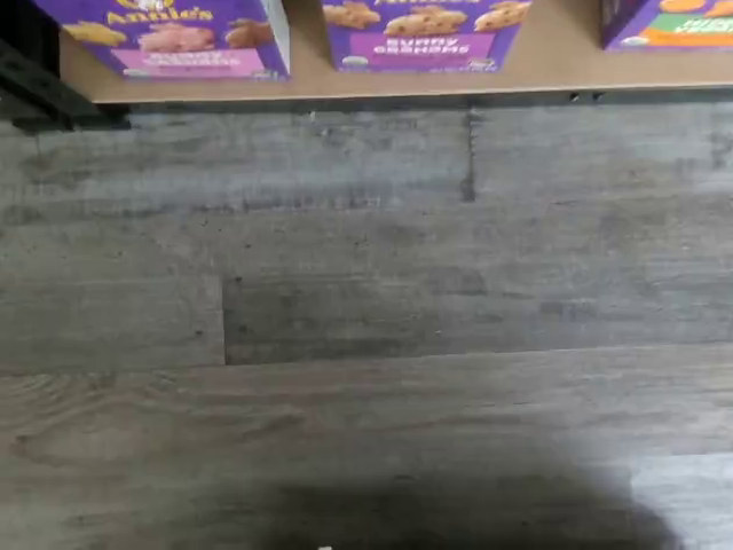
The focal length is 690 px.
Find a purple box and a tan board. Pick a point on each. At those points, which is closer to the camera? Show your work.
Purple box: at (378, 34), depth ≈ 50.0 cm
Tan board: at (558, 54), depth ≈ 58.2 cm
Depths: 50.0 < 58.2
Answer: purple box
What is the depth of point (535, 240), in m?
0.643
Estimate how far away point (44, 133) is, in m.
0.659
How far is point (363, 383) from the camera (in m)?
0.639
